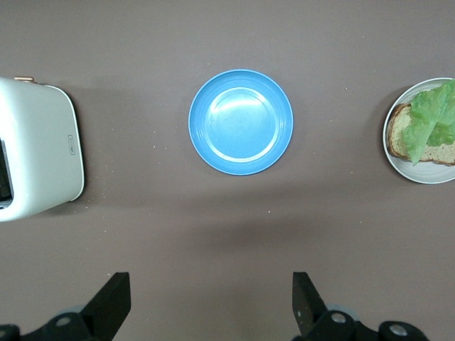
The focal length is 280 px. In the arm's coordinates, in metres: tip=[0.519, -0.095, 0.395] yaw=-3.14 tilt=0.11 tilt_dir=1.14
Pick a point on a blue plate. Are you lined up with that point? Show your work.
Blue plate: pixel (240, 122)
Where the gripper would land: (233, 167)
Gap right in the image ≈ 0.014 m
Gap up in the image ≈ 0.089 m
Image right, in the arm's axes = (cos(yaw), sin(yaw)) = (cos(-3.14), sin(-3.14)) = (-1.000, -0.002)
Image up, in the arm's axes = (-sin(yaw), cos(yaw)) = (0.002, -1.000)
Move = gap right × image right + gap up × image up = 0.014 × (-1.000, -0.002) + 0.089 × (0.002, -1.000) = (-0.014, -0.089) m
New position = tip + move = (0.519, -0.095) + (-0.014, -0.089) = (0.505, -0.184) m
Length of the move = √((-0.014)² + (-0.089)²) = 0.090 m
Lined up (within 0.02 m)? 0.090 ≥ 0.02, so no
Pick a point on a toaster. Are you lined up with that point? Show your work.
Toaster: pixel (41, 166)
Where the gripper would land: (233, 167)
Gap right in the image ≈ -0.306 m
Gap up in the image ≈ 0.026 m
Image right, in the arm's axes = (cos(yaw), sin(yaw)) = (cos(-3.14), sin(-3.14)) = (-1.000, -0.002)
Image up, in the arm's axes = (-sin(yaw), cos(yaw)) = (0.002, -1.000)
Move = gap right × image right + gap up × image up = -0.306 × (-1.000, -0.002) + 0.026 × (0.002, -1.000) = (0.306, -0.025) m
New position = tip + move = (0.519, -0.095) + (0.306, -0.025) = (0.825, -0.120) m
Length of the move = √(0.306² + (-0.025)²) = 0.307 m
Lined up (within 0.02 m)? 0.307 ≥ 0.02, so no
